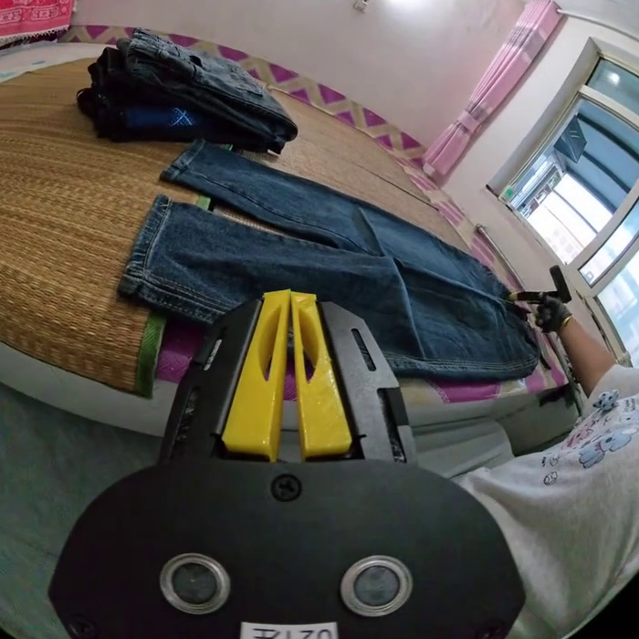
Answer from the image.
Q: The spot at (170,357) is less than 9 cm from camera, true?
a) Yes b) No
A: b) No
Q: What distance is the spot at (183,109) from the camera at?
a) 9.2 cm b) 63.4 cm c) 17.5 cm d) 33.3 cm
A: d) 33.3 cm
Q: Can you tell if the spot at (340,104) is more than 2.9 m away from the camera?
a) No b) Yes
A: a) No
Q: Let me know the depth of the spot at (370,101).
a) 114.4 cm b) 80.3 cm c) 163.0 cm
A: c) 163.0 cm
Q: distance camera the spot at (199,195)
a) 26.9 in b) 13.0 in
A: b) 13.0 in
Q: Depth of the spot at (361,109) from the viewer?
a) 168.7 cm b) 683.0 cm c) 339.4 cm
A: a) 168.7 cm
